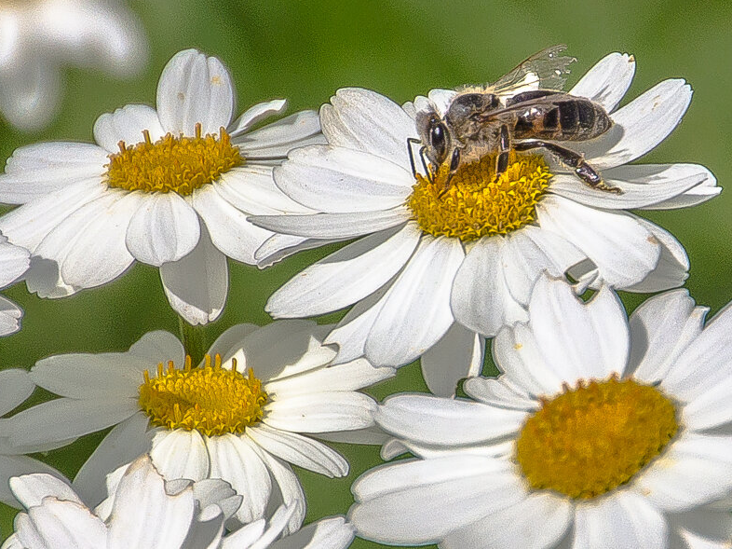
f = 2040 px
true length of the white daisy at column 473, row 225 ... 0.029 metres
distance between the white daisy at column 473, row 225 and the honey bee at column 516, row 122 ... 0.013 metres
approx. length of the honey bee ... 0.013 metres
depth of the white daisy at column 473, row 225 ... 0.132 metres
